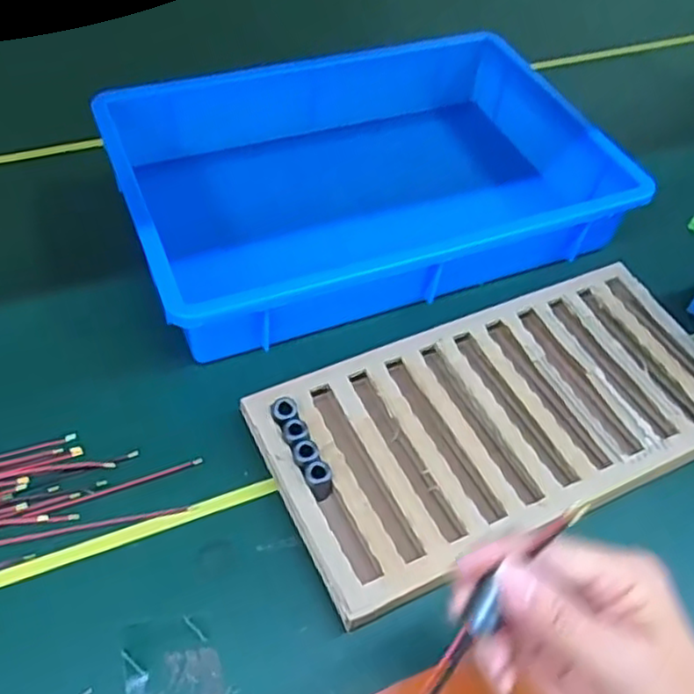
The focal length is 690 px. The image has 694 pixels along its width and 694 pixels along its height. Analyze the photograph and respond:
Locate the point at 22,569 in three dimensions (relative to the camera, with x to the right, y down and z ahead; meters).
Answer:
(-0.204, 0.140, 0.434)

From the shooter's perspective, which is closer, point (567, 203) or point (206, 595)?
point (206, 595)

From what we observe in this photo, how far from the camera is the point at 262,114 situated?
0.702 m

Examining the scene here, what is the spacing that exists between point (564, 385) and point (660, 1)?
765mm

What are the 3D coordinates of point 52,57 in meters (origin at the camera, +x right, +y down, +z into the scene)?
(-0.473, -0.464, 1.109)

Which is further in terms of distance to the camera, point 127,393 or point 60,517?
point 127,393

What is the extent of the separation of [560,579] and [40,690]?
11.74 inches

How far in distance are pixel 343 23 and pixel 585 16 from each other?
386mm

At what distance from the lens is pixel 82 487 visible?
1.547 ft

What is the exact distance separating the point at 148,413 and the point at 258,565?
0.141 metres

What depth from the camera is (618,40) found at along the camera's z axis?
1.062 metres

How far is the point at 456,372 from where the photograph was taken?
52.4cm

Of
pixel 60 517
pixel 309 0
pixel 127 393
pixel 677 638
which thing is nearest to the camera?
pixel 677 638

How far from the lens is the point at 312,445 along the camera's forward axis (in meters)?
0.471

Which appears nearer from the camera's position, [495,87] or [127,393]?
[127,393]

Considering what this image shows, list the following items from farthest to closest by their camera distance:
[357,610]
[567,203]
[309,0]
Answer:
[309,0] > [567,203] > [357,610]

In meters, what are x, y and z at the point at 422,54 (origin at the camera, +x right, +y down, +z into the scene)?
(0.079, -0.303, 0.717)

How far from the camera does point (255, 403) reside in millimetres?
495

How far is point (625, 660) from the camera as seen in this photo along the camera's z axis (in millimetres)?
297

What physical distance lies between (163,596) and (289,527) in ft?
0.293

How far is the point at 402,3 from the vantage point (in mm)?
1126

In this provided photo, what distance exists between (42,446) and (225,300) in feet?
0.554

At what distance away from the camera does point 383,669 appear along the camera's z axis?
0.411 m
